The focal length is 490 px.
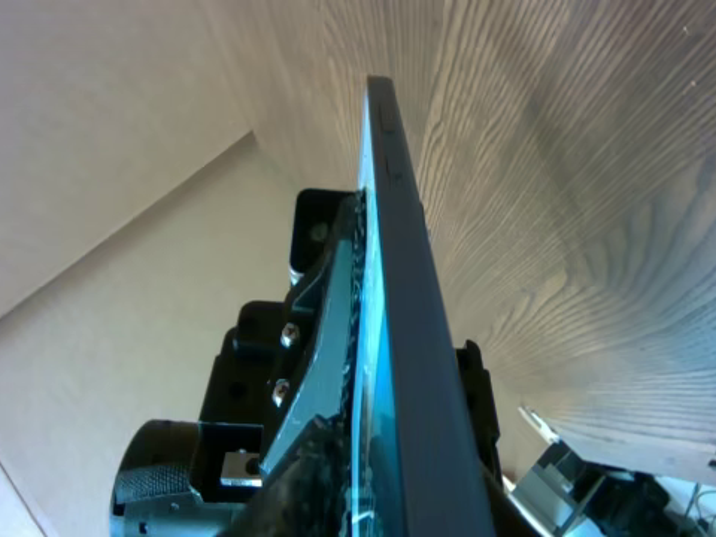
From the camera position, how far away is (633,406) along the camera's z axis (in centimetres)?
47.8

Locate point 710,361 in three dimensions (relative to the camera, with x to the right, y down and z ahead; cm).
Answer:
(25.0, 6.6, 32.4)

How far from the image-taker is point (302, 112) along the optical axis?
61.8 centimetres

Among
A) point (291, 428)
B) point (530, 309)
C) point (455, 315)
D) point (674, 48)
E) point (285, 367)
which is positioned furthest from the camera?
point (455, 315)

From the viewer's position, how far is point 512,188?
1.202 feet

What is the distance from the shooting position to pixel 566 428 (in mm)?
721

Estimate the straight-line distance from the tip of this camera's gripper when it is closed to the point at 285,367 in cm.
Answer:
7.0

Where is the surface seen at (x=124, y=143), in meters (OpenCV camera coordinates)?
(-0.331, -0.178, 0.710)

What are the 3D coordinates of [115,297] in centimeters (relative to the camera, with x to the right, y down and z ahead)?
(-43.6, 5.3, 90.4)

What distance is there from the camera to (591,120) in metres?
0.258

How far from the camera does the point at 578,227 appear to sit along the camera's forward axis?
0.335 m

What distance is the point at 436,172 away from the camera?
1.457 ft

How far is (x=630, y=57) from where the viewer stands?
21.4 centimetres

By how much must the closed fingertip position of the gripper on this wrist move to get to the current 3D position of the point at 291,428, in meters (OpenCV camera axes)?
(-0.024, 0.009, 0.038)

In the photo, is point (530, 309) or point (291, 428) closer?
point (291, 428)

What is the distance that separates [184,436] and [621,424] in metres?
0.505

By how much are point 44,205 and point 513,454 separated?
31.71 inches

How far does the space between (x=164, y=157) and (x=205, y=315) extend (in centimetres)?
28.5

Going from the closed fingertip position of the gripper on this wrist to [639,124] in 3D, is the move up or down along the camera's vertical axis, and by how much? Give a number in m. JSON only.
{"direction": "up", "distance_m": 0.108}

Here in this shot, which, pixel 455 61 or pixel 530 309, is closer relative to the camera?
pixel 455 61

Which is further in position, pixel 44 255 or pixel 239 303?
pixel 239 303

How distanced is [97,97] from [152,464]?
0.560m

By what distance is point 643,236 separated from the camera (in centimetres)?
28.9

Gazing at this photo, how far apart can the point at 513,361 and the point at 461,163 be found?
38.3 centimetres

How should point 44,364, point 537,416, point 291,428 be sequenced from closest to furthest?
point 291,428
point 537,416
point 44,364

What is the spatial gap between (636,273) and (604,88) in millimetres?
144

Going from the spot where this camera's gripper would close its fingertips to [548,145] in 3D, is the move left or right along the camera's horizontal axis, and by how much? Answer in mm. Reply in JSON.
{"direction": "right", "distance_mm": 115}
